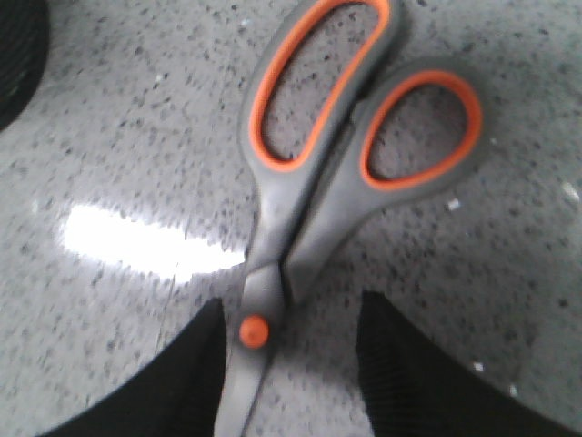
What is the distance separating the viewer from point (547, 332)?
6.03 inches

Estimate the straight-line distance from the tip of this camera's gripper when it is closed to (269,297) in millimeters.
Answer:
36

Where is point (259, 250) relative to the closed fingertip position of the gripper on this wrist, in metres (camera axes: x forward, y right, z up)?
(0.033, -0.012, 0.018)

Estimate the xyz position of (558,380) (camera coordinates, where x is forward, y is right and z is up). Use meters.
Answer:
(0.153, 0.090, -0.058)

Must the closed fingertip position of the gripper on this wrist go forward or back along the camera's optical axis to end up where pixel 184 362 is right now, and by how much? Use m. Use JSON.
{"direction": "back", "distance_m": 0.035}

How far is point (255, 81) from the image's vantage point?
149 millimetres

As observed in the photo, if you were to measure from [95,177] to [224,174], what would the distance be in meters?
0.047

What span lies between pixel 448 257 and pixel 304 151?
0.062 m

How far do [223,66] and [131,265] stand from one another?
3.08 inches

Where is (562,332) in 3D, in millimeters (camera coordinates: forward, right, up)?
(153, 91, -42)

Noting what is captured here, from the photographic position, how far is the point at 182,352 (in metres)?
0.086

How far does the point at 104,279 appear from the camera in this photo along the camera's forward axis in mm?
162

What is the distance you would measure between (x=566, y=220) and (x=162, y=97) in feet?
0.479

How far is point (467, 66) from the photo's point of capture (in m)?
0.151

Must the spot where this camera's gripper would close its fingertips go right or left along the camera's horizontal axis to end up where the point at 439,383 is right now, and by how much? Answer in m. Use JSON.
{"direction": "right", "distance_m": 0.023}

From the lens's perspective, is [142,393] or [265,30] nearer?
[142,393]

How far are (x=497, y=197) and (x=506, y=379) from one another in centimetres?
6.3

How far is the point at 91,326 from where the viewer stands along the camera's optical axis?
163 millimetres

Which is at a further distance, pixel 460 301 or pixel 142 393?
pixel 460 301

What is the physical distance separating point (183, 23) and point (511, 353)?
0.162 m

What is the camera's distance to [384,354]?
0.090m

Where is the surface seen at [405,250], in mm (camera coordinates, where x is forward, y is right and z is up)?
(156, 39, -15)

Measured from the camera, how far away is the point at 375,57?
0.142m

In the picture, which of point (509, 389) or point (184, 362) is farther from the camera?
point (509, 389)

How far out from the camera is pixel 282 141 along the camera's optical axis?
155mm
